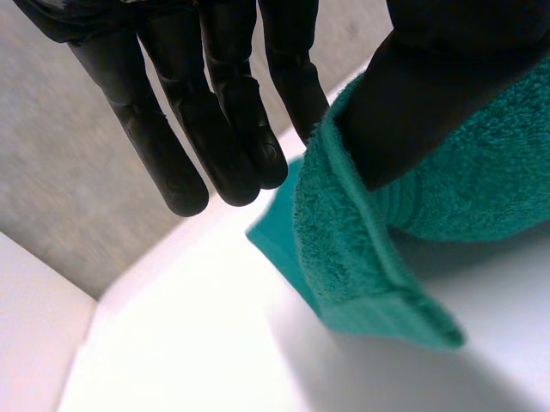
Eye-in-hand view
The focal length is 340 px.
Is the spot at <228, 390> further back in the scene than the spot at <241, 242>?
No
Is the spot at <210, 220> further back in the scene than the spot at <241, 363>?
Yes
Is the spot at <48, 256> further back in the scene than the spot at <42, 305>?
Yes
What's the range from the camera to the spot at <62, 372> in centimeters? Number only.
47.4
